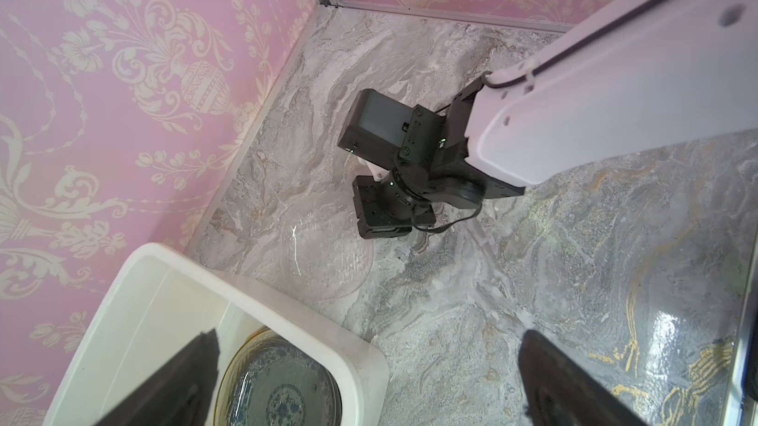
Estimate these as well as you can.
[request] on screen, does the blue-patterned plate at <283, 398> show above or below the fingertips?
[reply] below
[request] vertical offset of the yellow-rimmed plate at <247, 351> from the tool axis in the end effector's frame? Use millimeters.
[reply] 284 down
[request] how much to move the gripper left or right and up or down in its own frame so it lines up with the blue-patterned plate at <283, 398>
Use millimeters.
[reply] 101 left, 314 down
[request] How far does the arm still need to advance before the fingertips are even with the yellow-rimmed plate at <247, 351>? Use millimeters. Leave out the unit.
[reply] 200
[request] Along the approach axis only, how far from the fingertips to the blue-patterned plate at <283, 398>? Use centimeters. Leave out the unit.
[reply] 16.3
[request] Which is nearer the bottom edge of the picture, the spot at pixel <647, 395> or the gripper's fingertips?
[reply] the spot at pixel <647, 395>
